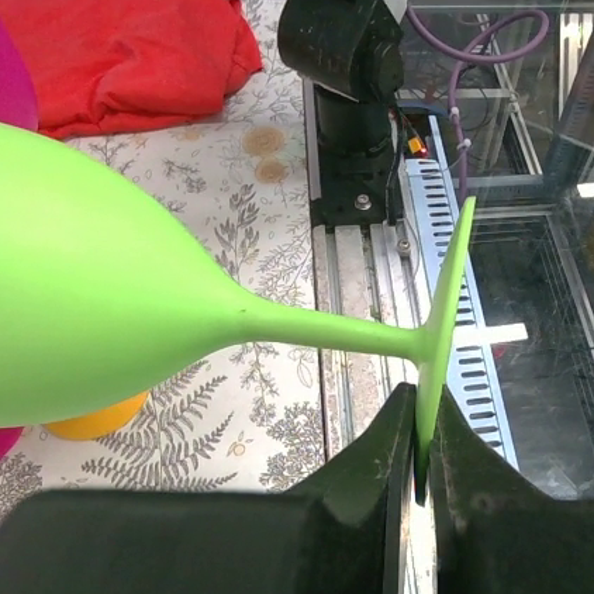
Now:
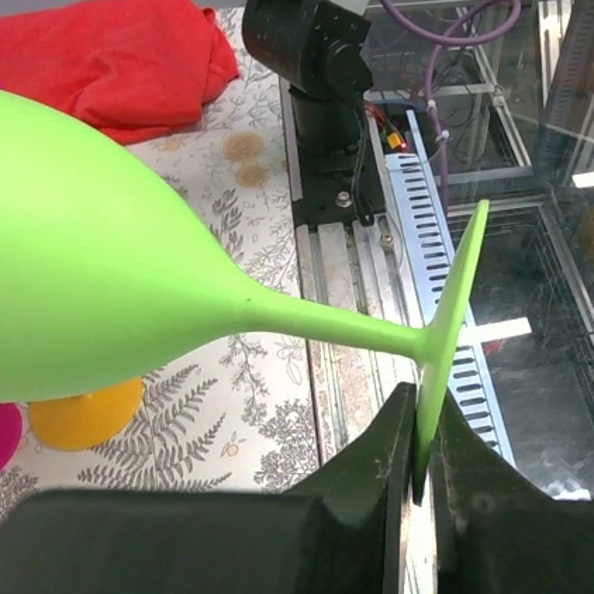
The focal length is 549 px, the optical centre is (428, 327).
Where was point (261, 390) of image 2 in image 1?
[270, 391]
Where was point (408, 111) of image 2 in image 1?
[431, 116]
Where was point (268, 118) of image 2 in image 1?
[289, 114]
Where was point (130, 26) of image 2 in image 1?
[155, 10]
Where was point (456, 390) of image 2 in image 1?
[464, 399]
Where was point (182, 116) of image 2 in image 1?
[203, 106]
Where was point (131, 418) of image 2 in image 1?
[138, 412]
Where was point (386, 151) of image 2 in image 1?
[406, 155]
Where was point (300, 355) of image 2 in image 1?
[311, 357]
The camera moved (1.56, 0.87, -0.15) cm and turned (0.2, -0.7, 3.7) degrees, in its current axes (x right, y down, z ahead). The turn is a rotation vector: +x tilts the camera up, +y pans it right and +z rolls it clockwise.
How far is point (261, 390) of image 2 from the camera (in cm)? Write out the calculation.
Same point in image 1: (270, 391)
Lens distortion: small
Corrected for the turn = (270, 391) rotated by (-0.2, 0.7, -3.7) degrees = (282, 403)
Disparity in x = 282 − 261 = 21 px
Pixels from centre = 282 − 428 = -146 px
Depth = (focal length × move right − pixels from centre × move ahead) ÷ disparity = (549 × 1.56 − (-146) × (-0.15)) ÷ 21 = (856.44 − 21.9) ÷ 21 = 834.54 ÷ 21 = 39.7 cm
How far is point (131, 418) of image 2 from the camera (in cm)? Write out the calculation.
Same point in image 1: (138, 412)
Lens distortion: small
Corrected for the turn = (138, 412) rotated by (-0.2, 0.7, -3.7) degrees = (152, 432)
Disparity in x = 152 − 131 = 21 px
Pixels from centre = 152 − 428 = -276 px
Depth = (focal length × move right − pixels from centre × move ahead) ÷ disparity = (549 × 1.56 − (-276) × (-0.15)) ÷ 21 = (856.44 − 41.4) ÷ 21 = 815.04 ÷ 21 = 38.8 cm
